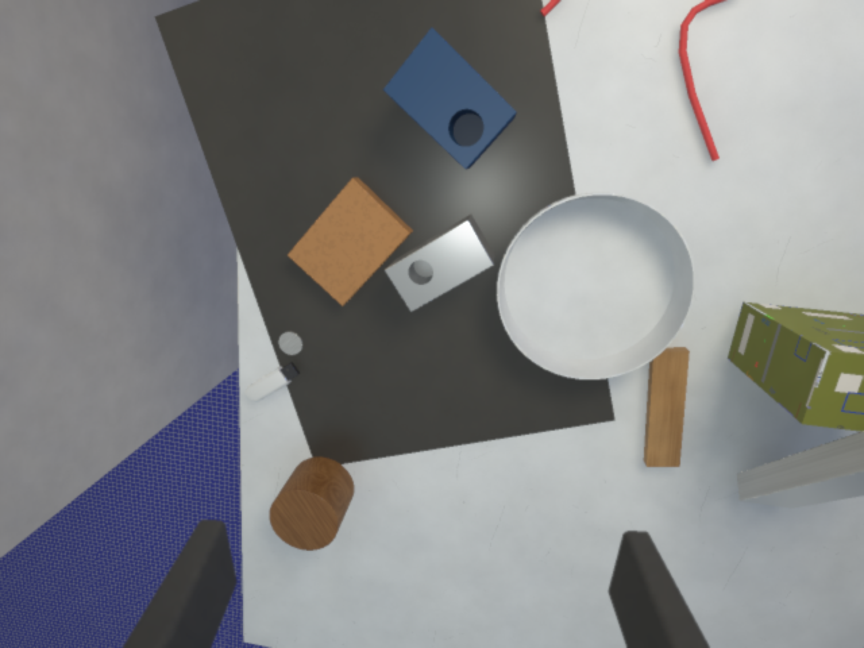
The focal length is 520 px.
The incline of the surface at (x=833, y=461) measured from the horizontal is 90 degrees.
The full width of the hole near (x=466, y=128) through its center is 0.02 meters.
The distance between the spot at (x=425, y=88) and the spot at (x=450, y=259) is 0.11 meters.
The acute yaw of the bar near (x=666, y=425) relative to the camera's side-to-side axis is 86 degrees.
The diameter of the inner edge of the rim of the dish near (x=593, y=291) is 0.13 meters.
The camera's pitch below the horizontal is 71 degrees.
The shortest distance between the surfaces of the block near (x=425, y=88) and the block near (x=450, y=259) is 0.03 meters.
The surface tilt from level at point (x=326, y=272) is 0 degrees.
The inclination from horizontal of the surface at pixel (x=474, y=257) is 0 degrees.
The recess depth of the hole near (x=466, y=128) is 0.04 meters.
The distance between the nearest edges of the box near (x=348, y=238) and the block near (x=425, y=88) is 0.06 meters.
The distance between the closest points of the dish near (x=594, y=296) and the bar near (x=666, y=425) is 0.01 meters.
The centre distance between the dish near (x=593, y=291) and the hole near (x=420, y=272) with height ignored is 0.12 meters.
